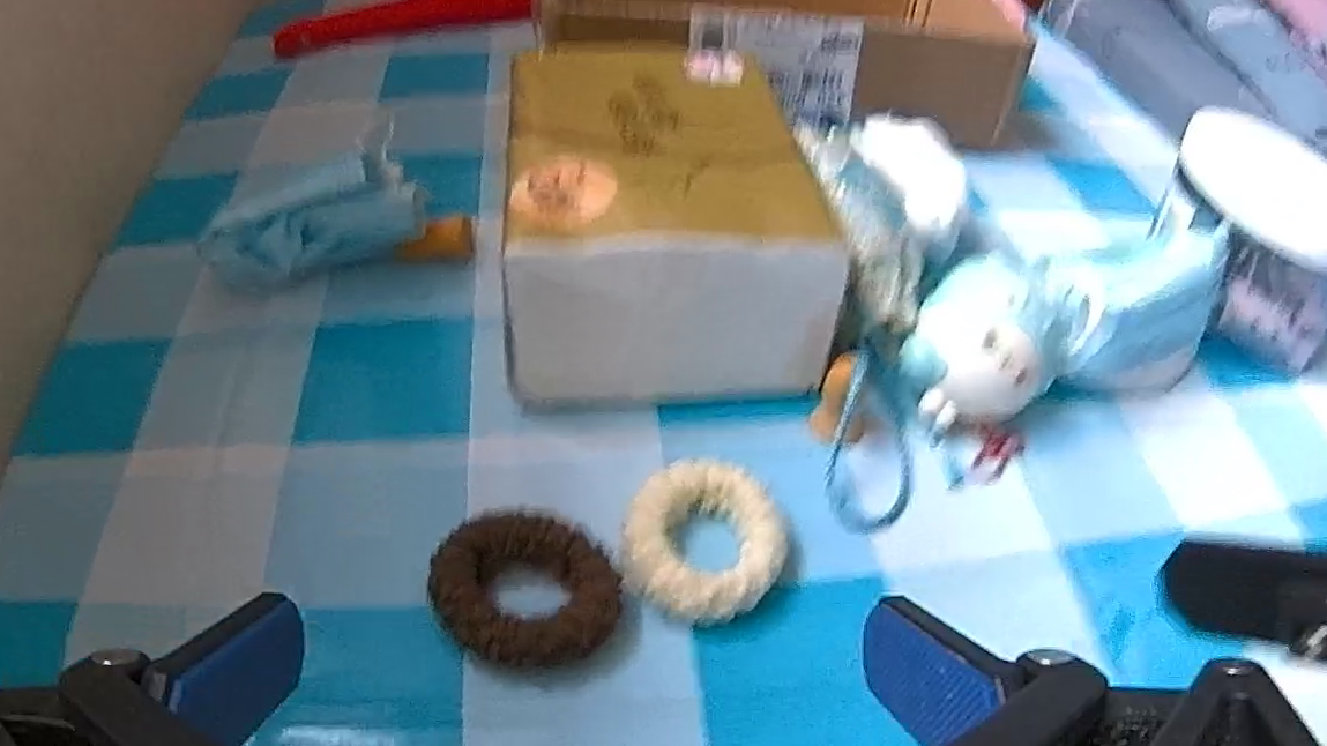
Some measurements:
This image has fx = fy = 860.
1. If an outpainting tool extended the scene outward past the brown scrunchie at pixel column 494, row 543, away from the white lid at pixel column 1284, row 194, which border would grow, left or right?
Left
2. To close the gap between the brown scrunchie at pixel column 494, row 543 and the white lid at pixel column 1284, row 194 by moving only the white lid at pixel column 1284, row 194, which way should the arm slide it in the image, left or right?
Left
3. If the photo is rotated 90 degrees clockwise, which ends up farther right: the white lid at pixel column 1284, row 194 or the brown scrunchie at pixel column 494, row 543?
The white lid
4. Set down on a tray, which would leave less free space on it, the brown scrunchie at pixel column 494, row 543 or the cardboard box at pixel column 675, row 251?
The cardboard box
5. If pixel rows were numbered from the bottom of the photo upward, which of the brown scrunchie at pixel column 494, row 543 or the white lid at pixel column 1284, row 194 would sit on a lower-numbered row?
The brown scrunchie
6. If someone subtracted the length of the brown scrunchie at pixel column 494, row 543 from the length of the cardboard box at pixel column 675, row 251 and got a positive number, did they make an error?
No
